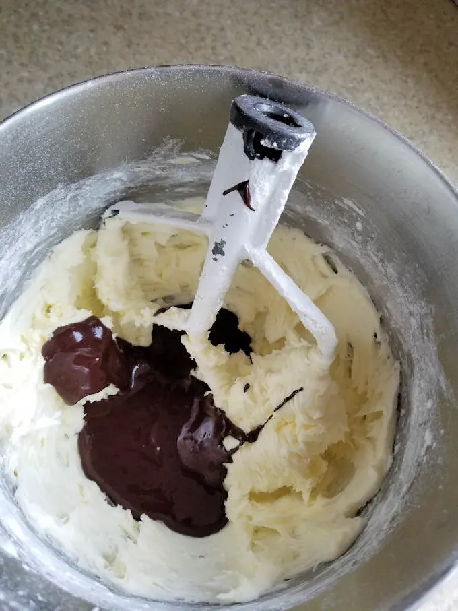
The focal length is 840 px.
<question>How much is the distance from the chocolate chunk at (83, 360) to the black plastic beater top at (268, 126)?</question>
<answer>Roughly 15.0 centimeters.</answer>
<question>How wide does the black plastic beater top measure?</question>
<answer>About 2.8 centimeters.</answer>
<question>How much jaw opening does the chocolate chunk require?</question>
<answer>Around 3.8 centimeters, I'd say.</answer>
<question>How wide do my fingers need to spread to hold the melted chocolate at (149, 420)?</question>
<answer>9.4 centimeters, roughly.</answer>
